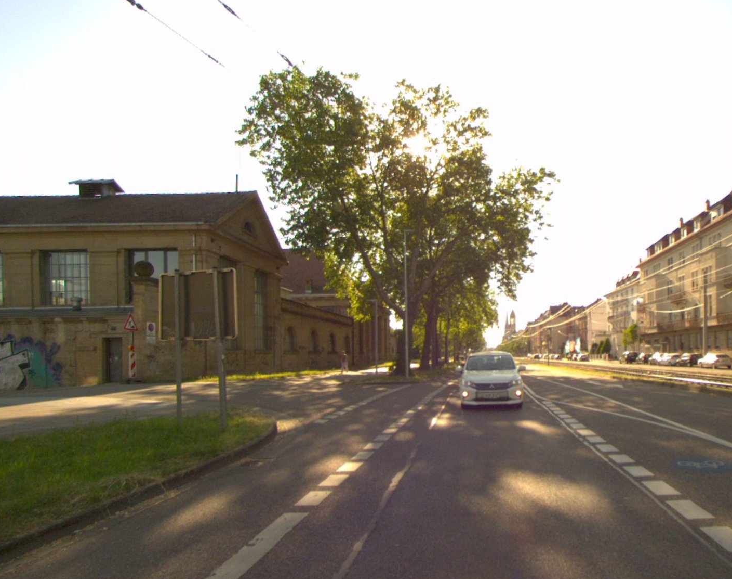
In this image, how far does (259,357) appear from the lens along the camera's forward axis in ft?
106

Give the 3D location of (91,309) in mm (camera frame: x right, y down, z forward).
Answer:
(-13544, 1328, 28301)

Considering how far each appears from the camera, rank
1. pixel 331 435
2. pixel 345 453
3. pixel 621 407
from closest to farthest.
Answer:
pixel 345 453 < pixel 331 435 < pixel 621 407

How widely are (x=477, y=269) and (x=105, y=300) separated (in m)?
24.7

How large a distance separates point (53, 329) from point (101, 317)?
2185 millimetres

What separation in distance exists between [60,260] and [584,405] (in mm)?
35493

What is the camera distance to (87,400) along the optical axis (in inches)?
608

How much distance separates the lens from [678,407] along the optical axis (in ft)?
34.7

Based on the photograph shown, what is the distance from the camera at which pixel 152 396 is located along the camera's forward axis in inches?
652

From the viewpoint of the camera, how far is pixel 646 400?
39.8ft

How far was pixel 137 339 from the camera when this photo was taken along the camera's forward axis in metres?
22.6

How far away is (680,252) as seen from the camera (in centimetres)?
5588

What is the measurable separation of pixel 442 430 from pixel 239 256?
23.2m

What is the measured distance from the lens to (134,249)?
28223 millimetres

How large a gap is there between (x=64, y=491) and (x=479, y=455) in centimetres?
515

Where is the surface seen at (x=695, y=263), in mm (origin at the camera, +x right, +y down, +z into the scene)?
(39959, -3603, 51194)

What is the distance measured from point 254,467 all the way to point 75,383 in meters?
19.0

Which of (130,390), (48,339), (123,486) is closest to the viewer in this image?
(123,486)

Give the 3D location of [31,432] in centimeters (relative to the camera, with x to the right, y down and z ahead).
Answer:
(-602, 276, 1015)

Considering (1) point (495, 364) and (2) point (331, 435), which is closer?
(2) point (331, 435)

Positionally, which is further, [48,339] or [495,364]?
[48,339]

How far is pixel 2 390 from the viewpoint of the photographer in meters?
24.0

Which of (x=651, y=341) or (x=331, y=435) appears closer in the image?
(x=331, y=435)
